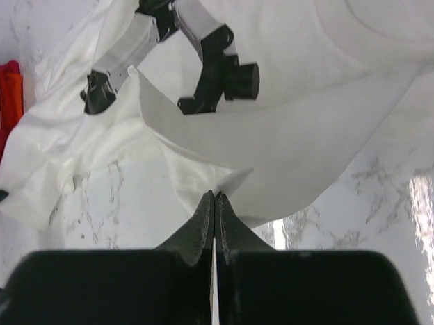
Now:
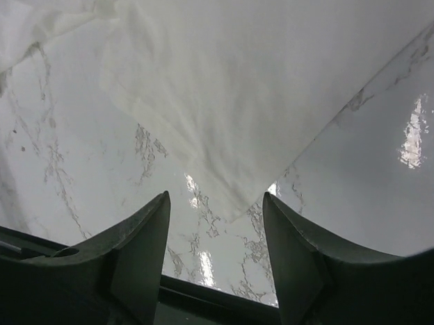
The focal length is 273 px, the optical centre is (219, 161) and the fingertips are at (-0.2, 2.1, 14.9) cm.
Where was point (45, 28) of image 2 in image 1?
[126, 152]
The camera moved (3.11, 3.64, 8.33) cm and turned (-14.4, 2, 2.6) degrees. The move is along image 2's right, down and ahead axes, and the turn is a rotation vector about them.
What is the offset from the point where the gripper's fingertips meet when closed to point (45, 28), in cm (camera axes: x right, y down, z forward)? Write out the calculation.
Match in image 1: (126, 152)
Lens distortion: small
With the camera's turn undone = (126, 152) rotated by (14.4, -2, -2.6) degrees = (109, 85)
Parallax in x = 109 - 45 = 64 px
Pixels from centre = 109 - 219 = -110 px
Depth = (focal length · move right - pixels from centre · move ahead) / parallax = (273 · 3.11 - (-110) · 8.33) / 64 = (849.03 - (-916.3)) / 64 = 1765.33 / 64 = 27.6 cm
Right of the camera ≈ -17.9 cm
Down from the camera ≈ -13.6 cm
From the fingertips = (right, down, depth) - fingertips = (-17.9, -13.6, 27.6) - (-0.2, 2.1, 14.9) = (-17.7, -15.7, 12.7) cm
Between the fingers? no
